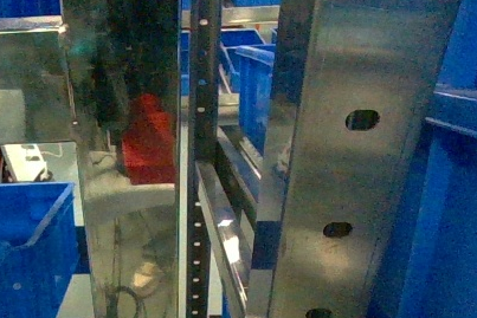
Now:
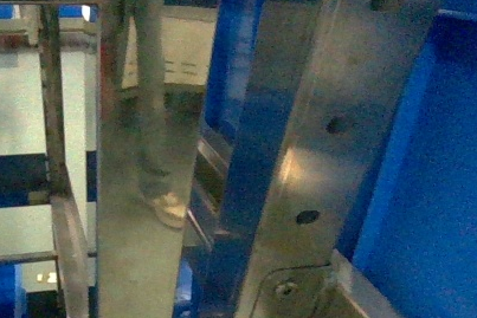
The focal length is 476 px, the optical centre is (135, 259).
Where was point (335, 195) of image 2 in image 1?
[345, 295]
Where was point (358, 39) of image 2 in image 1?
[339, 155]
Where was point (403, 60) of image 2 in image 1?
[392, 173]
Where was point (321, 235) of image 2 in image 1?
out of view
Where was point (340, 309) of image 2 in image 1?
out of view
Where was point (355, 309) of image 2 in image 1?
out of view
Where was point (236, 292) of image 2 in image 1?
out of view
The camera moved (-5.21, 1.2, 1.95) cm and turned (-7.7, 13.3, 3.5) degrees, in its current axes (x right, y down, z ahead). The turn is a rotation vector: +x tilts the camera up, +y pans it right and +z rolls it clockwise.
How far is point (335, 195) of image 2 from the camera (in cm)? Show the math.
In image 1: (345, 295)
Lens distortion: small
With the camera's turn undone = (345, 295) rotated by (7.7, -13.3, -3.5) degrees = (223, 222)
Parallax in x = 223 − 335 = -112 px
Pixels from centre = 223 − 135 = 88 px
Depth = (focal length × move right − pixels from centre × move ahead) ÷ parallax = (476 × (-5.21) − 88 × 1.95) ÷ (-112) = (-2479.96 − 171.6) ÷ (-112) = -2651.56 ÷ (-112) = 23.7 cm
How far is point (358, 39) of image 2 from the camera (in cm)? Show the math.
In image 1: (339, 155)
Lens distortion: small
With the camera's turn undone = (339, 155) rotated by (7.7, -13.3, -3.5) degrees = (215, 86)
Parallax in x = 215 − 358 = -143 px
Pixels from centre = 215 − 135 = 80 px
Depth = (focal length × move right − pixels from centre × move ahead) ÷ parallax = (476 × (-5.21) − 80 × 1.95) ÷ (-143) = (-2479.96 − 156) ÷ (-143) = -2635.96 ÷ (-143) = 18.4 cm
